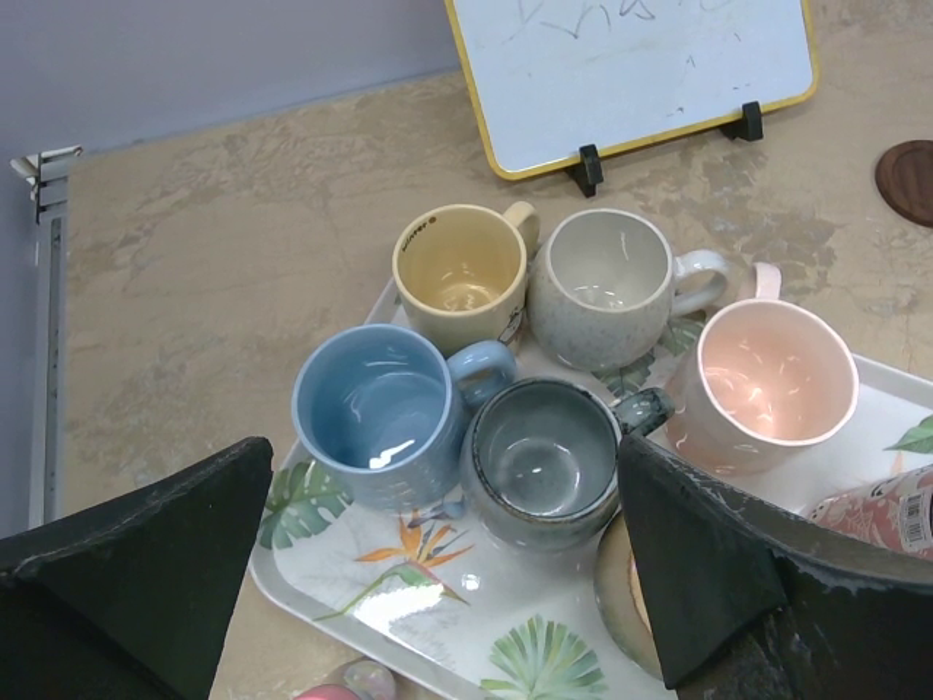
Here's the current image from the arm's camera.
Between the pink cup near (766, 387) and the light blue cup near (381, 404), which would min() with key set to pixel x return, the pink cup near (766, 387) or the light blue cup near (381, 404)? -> the light blue cup
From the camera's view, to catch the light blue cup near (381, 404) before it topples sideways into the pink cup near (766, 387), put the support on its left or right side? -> right
